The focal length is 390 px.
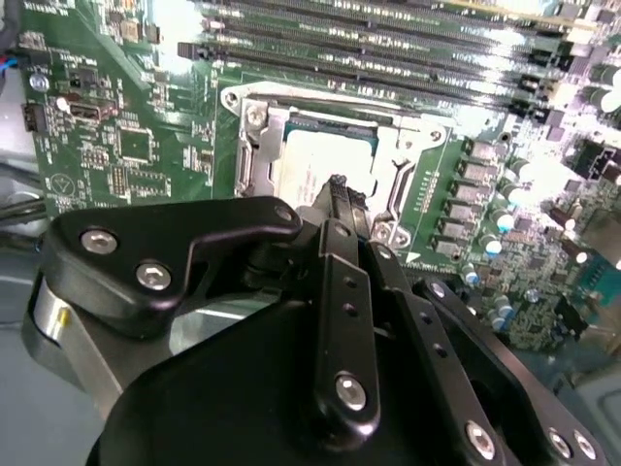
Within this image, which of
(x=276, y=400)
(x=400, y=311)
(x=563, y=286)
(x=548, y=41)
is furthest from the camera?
(x=563, y=286)

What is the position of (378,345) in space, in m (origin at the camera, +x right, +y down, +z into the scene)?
(0.016, 0.026, 0.088)

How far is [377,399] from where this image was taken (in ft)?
0.209

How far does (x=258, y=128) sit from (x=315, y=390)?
136 mm

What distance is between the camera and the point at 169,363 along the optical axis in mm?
63

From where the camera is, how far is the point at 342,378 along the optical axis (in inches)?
2.54

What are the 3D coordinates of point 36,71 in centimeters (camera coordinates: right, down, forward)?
(-12.3, -7.2, 17.1)

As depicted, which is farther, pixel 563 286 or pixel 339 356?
pixel 563 286

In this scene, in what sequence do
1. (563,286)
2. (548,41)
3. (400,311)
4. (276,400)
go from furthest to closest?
(563,286) > (548,41) > (400,311) > (276,400)

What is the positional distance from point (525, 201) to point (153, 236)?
0.177 meters

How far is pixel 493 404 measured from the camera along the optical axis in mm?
91

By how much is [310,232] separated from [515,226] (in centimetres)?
13.1

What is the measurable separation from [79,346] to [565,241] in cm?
21.8

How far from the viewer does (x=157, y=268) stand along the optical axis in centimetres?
7.4

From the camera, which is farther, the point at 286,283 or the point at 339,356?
the point at 286,283

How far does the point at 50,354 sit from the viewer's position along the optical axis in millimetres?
78

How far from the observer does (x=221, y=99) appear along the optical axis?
6.79 inches

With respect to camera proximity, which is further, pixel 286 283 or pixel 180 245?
pixel 286 283

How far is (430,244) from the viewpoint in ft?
0.669

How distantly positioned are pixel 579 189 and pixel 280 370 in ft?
0.606

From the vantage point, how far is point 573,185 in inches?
7.24

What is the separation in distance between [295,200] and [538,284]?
0.144 m

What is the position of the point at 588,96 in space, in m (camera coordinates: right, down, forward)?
(0.121, -0.058, 0.165)
